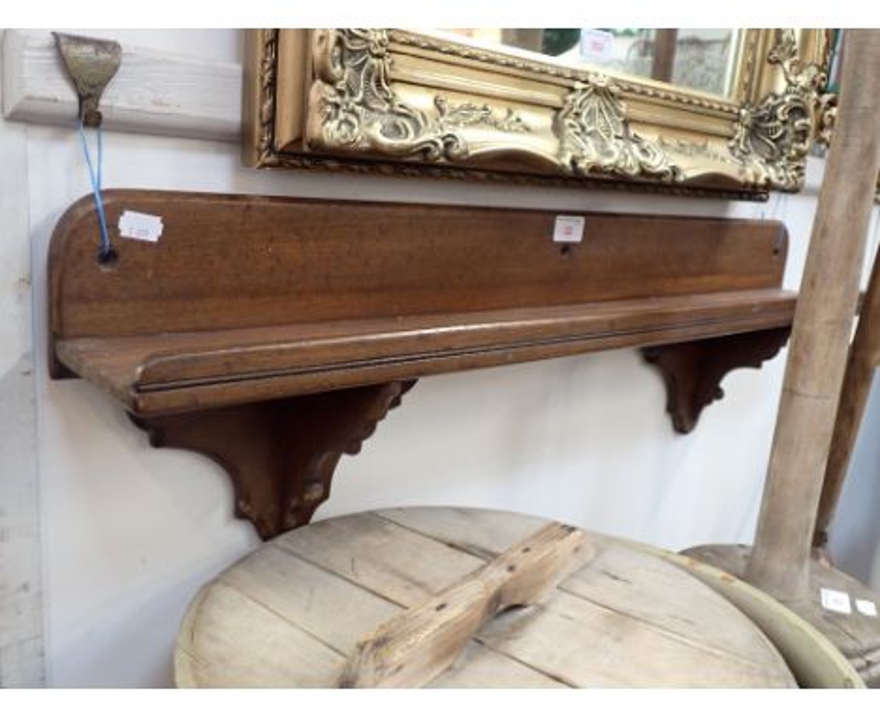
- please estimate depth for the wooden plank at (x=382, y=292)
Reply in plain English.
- It's roughly 1.44m from the lens.
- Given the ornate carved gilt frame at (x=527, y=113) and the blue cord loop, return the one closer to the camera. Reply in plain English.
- The blue cord loop is in front.
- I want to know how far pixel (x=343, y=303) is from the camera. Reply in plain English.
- 1.41m from the camera.
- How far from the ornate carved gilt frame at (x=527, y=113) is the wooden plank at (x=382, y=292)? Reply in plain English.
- It comes to 0.28m.
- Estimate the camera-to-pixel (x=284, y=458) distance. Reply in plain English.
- I'd say 1.46m.
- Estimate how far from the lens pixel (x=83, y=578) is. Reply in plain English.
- I'd estimate 1.35m.
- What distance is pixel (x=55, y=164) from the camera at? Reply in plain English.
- 1.23m or so.
